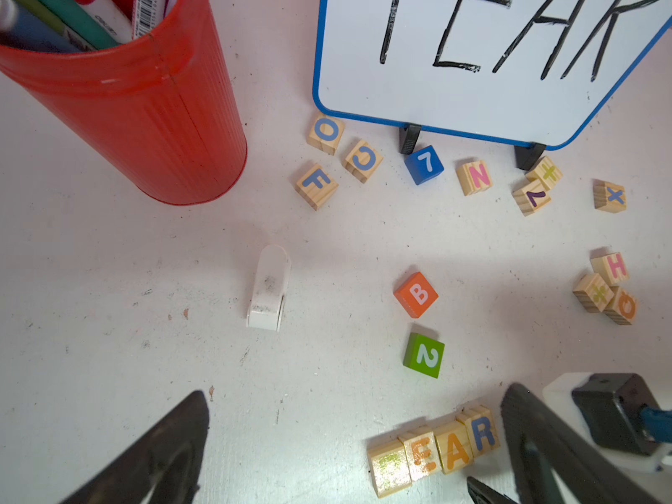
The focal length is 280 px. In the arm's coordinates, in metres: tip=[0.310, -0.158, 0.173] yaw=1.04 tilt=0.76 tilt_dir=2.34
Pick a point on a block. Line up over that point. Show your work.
Block: pixel (416, 295)
Going straight down, the gripper lands at: (299, 358)
Offset right in the image: about 0.106 m
Offset up in the image: about 0.051 m
Image right, in the arm's axes = (cos(yaw), sin(yaw)) = (cos(1.04), sin(1.04)) = (0.506, 0.862)
Image up, in the arm's axes = (-sin(yaw), cos(yaw)) = (-0.862, 0.506)
Move = offset right * image right + offset up * image up = 0.106 * (0.506, 0.862) + 0.051 * (-0.862, 0.506) = (0.010, 0.117) m
Goal = tip + move = (0.310, -0.158) + (0.010, 0.117) = (0.320, -0.041) m
Length of the move = sqrt(0.010^2 + 0.117^2) = 0.117 m
Lined up before moving (within 0.02 m)? 0.117 >= 0.02, so no
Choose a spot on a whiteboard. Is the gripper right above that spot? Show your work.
Whiteboard: pixel (483, 95)
Going straight down, the gripper lands at: (299, 358)
Offset right in the image: about 0.168 m
Offset up in the image: about 0.232 m
Image right, in the arm's axes = (cos(yaw), sin(yaw)) = (cos(1.04), sin(1.04)) = (0.506, 0.862)
Image up, in the arm's axes = (-sin(yaw), cos(yaw)) = (-0.862, 0.506)
Move = offset right * image right + offset up * image up = 0.168 * (0.506, 0.862) + 0.232 * (-0.862, 0.506) = (-0.115, 0.262) m
Goal = tip + move = (0.310, -0.158) + (-0.115, 0.262) = (0.195, 0.104) m
Length of the move = sqrt((-0.115)^2 + 0.262^2) = 0.286 m
Lined up (within 0.02 m)? 0.286 >= 0.02, so no
